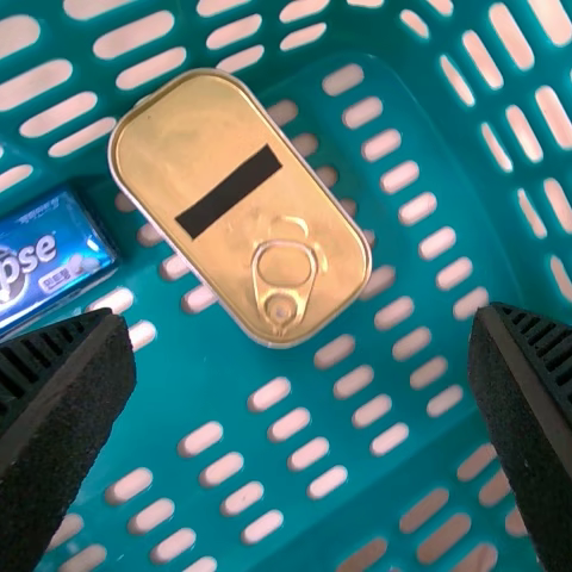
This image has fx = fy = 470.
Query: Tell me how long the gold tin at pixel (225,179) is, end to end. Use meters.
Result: 0.101 m
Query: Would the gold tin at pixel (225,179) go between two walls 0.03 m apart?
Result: No
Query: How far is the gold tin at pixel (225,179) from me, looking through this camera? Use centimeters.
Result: 16.6 cm
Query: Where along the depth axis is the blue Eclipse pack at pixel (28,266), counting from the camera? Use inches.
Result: 7.0 in
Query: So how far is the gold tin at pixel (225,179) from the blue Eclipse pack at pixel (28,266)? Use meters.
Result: 0.086 m
